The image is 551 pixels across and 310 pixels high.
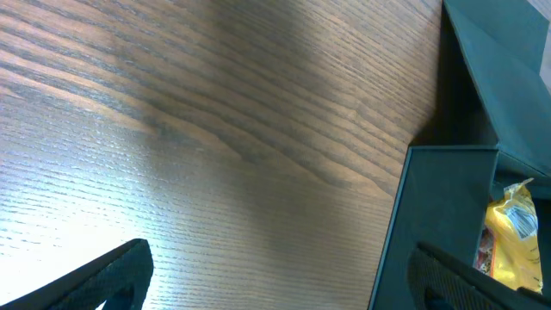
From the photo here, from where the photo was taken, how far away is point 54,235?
0.167 meters

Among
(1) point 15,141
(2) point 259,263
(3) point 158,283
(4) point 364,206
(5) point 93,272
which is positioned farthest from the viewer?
(4) point 364,206

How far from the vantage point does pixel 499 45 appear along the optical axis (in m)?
0.336

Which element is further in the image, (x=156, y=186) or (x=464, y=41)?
(x=464, y=41)

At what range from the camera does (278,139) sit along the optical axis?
0.737 ft

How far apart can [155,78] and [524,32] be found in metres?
0.452

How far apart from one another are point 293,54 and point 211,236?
156 mm

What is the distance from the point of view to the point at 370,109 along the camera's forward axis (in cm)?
26.2

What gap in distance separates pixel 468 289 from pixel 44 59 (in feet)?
0.737

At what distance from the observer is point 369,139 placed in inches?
10.32

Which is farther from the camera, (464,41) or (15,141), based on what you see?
(464,41)

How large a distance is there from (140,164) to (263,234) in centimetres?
10.4

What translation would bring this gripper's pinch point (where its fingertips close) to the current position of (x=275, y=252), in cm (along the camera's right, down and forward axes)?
(-0.1, 4.5, 13.1)

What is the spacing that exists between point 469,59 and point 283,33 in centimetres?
17.5

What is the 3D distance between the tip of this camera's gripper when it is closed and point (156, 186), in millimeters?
125

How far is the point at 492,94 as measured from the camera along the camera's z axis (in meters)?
0.246

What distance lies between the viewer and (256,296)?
0.726 feet

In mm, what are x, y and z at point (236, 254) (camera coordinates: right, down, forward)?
(-32, 76, 214)

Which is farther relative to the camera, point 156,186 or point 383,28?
point 383,28

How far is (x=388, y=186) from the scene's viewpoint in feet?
0.897

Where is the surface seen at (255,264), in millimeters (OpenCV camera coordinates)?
(-18, 86, 220)

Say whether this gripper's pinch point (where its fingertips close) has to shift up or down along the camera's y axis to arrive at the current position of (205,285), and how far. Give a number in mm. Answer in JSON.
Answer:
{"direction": "down", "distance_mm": 62}

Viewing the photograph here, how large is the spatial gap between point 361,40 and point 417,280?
223mm

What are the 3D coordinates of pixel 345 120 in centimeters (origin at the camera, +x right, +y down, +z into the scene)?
(6.1, -3.1, 25.0)

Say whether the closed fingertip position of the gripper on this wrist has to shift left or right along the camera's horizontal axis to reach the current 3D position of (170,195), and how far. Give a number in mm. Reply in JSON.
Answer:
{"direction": "left", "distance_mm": 74}

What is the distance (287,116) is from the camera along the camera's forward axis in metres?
0.227

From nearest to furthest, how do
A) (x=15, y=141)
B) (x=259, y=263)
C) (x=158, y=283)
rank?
(x=15, y=141) < (x=158, y=283) < (x=259, y=263)
